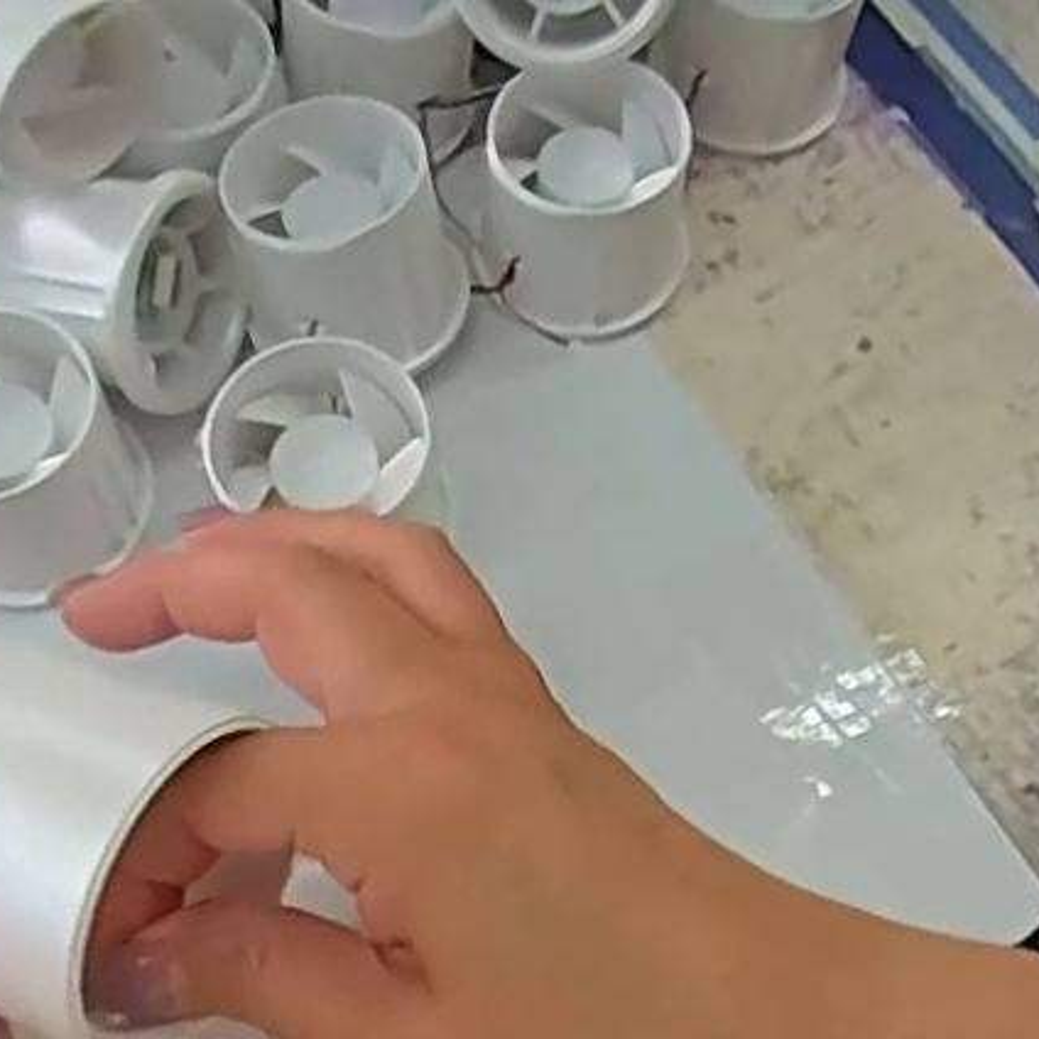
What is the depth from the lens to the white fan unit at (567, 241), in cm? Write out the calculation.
Edges: (586, 66), (586, 339)
Physical size across the view ≈ 7.1 cm
Apparent size = 339 − 66 = 273 px
Focal length ≈ 1420 px
Distance = focal length × physical size / apparent size = 1420 × 7.1 / 273 = 36.9 cm
